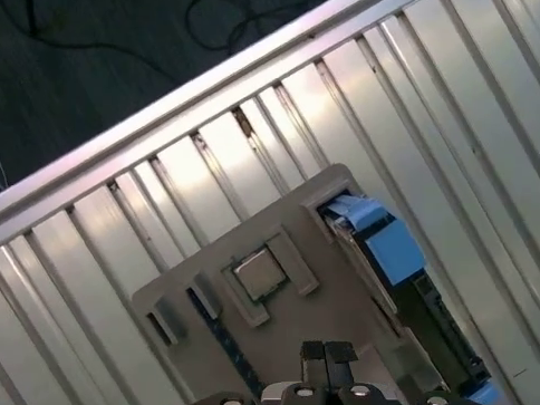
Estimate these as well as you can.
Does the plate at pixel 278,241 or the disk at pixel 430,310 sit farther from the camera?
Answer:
plate
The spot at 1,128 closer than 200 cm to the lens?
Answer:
Yes
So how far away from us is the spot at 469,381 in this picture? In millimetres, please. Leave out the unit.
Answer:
216
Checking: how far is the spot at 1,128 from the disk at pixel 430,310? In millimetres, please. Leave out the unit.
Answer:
1307
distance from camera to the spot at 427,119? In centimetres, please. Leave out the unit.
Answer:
36.4
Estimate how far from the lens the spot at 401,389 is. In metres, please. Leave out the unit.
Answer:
0.364
